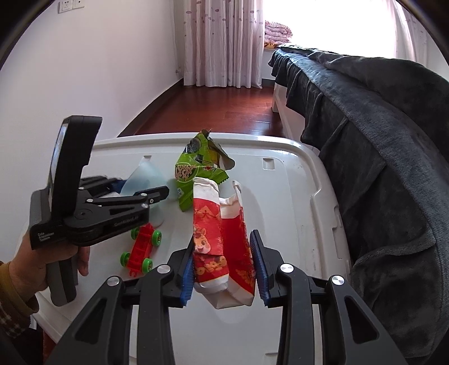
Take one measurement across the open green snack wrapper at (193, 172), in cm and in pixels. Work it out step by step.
Physical size: about 8.2 cm
Opposite edges: (176, 187), (221, 148)
Size in pixels = sqrt((221 - 176)^2 + (187 - 148)^2) = 60 px
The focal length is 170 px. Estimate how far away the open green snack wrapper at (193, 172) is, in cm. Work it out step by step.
Distance = focal length * physical size / size in pixels = 170 * 8.2 / 60 = 23.2 cm
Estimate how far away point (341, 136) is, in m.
0.229
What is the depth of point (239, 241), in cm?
10.0
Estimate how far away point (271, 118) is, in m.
1.123
